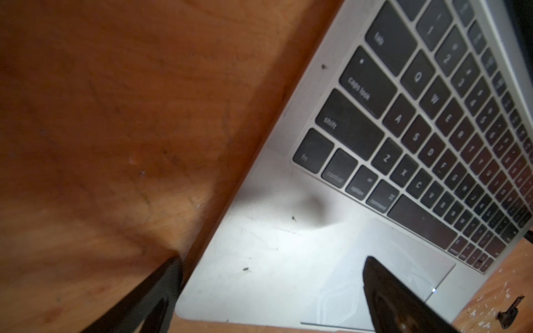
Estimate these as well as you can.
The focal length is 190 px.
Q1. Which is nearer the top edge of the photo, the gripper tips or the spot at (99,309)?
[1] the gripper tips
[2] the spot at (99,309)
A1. [1] the gripper tips

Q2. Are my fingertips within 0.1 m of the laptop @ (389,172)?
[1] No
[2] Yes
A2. [2] Yes

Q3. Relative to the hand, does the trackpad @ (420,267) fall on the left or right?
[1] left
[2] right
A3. [2] right

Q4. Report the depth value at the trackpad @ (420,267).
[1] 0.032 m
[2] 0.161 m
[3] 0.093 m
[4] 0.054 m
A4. [2] 0.161 m

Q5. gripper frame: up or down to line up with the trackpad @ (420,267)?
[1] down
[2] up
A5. [1] down

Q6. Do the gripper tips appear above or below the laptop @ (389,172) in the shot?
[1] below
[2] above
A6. [1] below

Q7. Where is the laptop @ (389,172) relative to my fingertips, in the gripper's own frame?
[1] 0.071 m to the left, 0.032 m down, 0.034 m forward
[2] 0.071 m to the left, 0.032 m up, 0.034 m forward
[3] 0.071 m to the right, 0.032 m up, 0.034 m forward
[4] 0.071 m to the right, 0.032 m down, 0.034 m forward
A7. [3] 0.071 m to the right, 0.032 m up, 0.034 m forward

